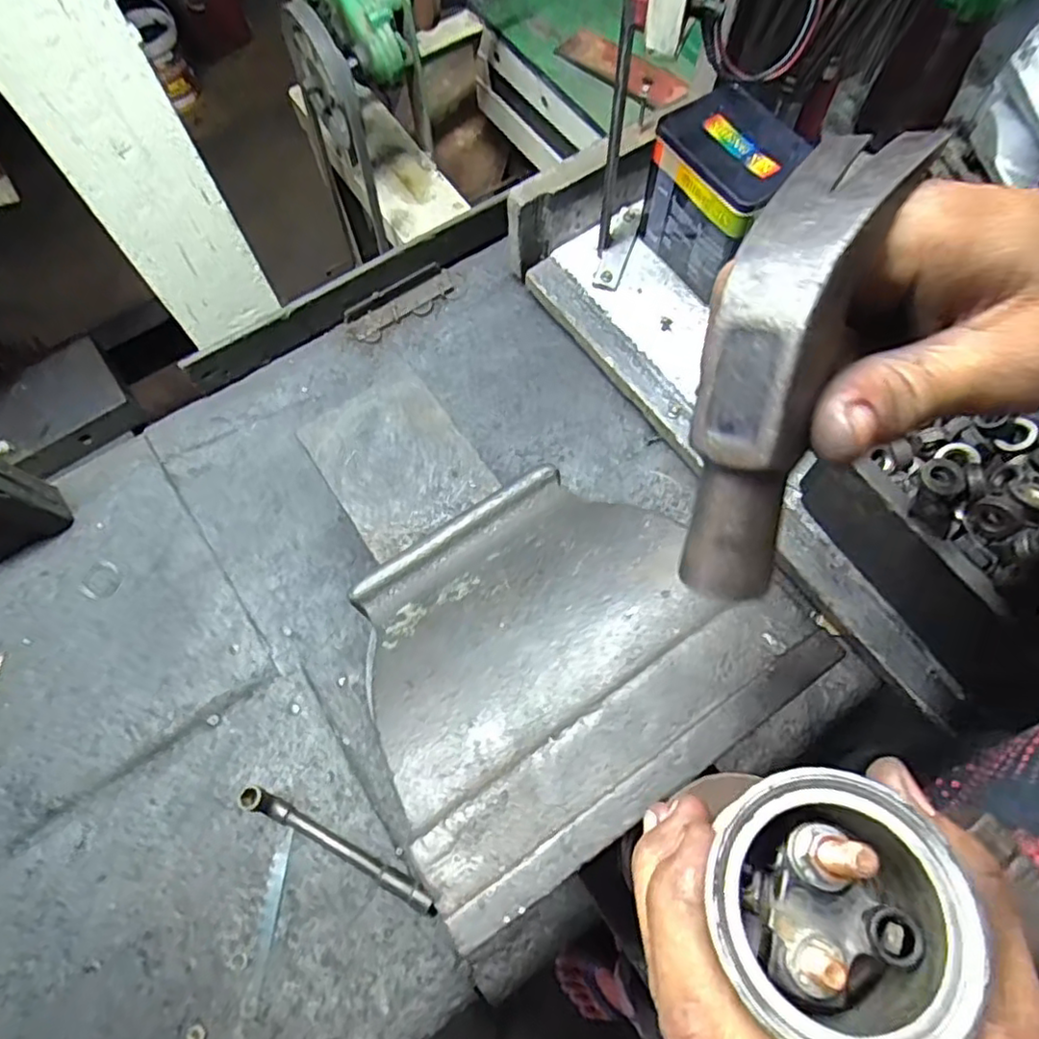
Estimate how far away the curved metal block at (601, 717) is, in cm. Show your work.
Edge pixels: (459, 955), (840, 640)
True size across the line of sight ≈ 24.5 cm
Apparent size = √((840 - 459)² + (955 - 640)²) = 494 px
Focal length ≈ 650 px
Depth = focal length · true size / apparent size = 650 · 24.5 / 494 = 32.2 cm
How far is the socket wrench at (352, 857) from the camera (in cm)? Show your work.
Edge pixels: (241, 792), (436, 909)
True size across the line of sight ≈ 16.9 cm
Apparent size = √((436 - 241)² + (909 - 792)²) = 227 px
Depth = focal length · true size / apparent size = 650 · 16.9 / 227 = 48.4 cm
